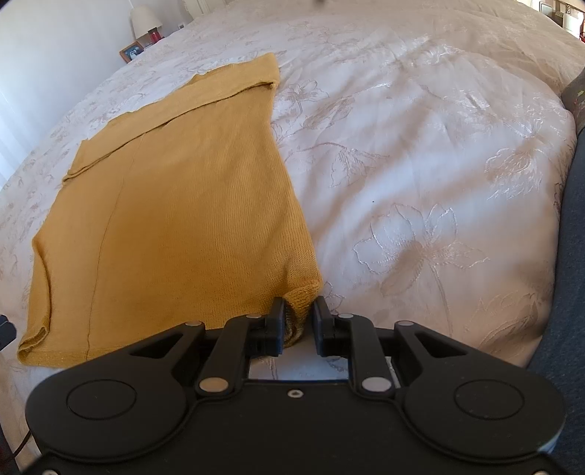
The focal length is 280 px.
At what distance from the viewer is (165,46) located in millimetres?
858

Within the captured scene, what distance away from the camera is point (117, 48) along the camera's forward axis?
49.76 inches

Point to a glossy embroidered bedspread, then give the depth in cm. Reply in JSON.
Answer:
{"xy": [423, 164], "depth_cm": 17.9}

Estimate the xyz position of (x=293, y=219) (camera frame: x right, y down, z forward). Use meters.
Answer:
(0.001, -0.012, 0.183)

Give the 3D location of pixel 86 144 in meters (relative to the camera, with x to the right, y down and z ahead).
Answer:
(-0.433, -0.197, 0.436)

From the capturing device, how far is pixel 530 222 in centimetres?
12.9

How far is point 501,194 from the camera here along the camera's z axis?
5.76 inches

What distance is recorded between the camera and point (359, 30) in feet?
1.365

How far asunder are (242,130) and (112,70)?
186.4cm

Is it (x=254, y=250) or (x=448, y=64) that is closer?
(x=254, y=250)

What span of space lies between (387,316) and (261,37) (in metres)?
0.675

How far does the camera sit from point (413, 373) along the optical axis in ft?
0.208

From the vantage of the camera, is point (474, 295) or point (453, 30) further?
point (453, 30)

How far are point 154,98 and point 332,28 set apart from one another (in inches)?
15.73

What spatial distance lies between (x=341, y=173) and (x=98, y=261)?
23.4 centimetres

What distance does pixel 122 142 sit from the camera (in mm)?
362

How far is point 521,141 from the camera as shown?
0.531 ft
